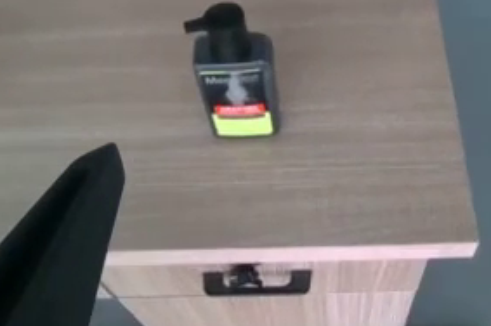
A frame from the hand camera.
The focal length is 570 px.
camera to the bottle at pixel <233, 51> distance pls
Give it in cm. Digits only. 43
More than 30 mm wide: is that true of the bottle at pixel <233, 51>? yes
